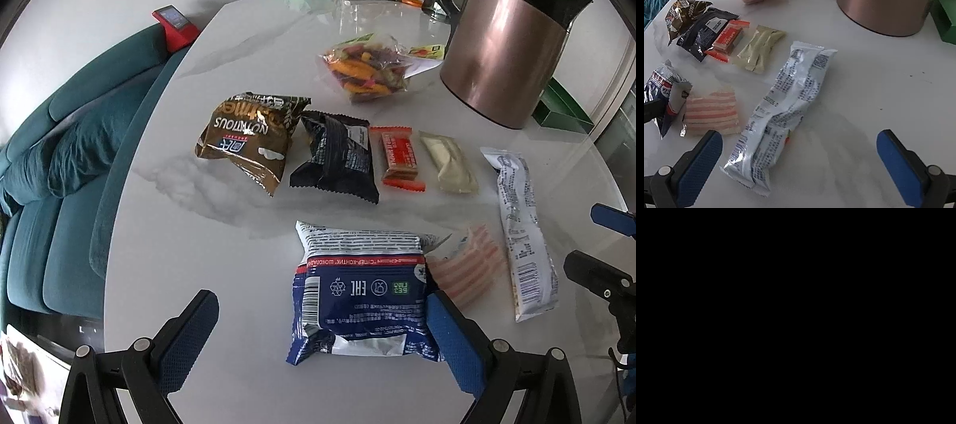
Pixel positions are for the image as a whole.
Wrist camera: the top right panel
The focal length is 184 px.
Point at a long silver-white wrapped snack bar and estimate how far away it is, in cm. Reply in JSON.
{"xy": [781, 111], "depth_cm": 15.6}
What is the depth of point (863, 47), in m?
0.21
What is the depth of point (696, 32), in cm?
21.4
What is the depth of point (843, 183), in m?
0.14
